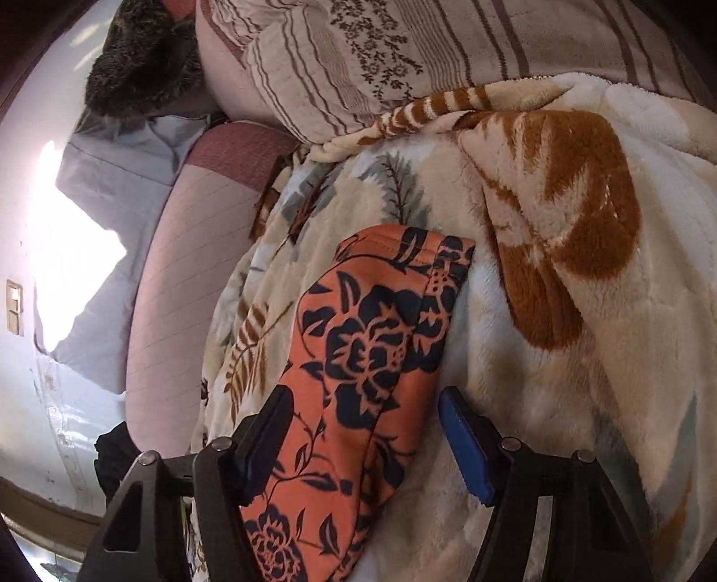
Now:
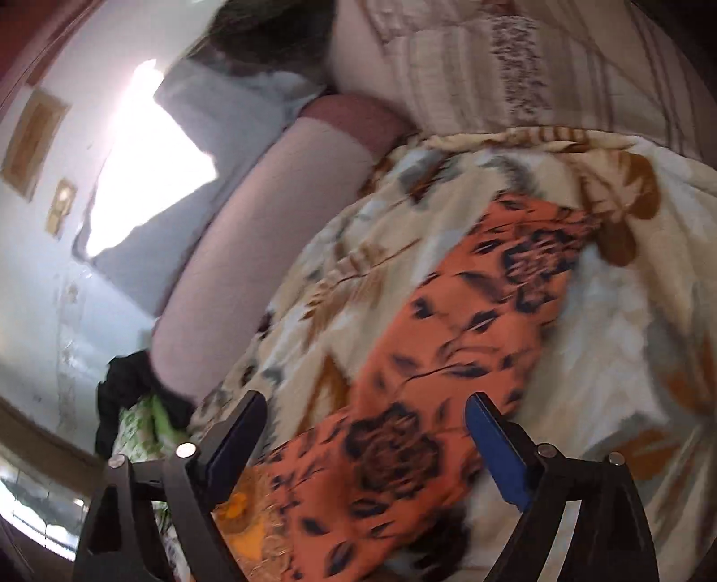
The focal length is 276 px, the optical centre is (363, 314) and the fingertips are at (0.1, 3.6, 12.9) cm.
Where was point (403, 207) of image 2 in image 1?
[283, 253]
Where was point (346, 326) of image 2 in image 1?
[250, 410]
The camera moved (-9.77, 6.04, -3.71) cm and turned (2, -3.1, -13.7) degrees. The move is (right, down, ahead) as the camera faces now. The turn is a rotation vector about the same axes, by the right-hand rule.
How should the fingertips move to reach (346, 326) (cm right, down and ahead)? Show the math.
Same point in image 1: (250, 410)
Lens distortion: too large to triangulate
Estimated depth ≈ 27.9 cm
Right of the camera = (x − centre x) × depth ÷ focal length = (346 − 363) × 27.9 ÷ 276 = -1.7 cm
Down from the camera = (y − centre y) × depth ÷ focal length = (326 − 314) × 27.9 ÷ 276 = 1.2 cm
Offset = (right, down, depth) − fingertips = (-1.7, 1.2, 27.9) − (0.1, 3.6, 12.9) = (-1.8, -2.4, 15.0) cm
Between the fingers? no
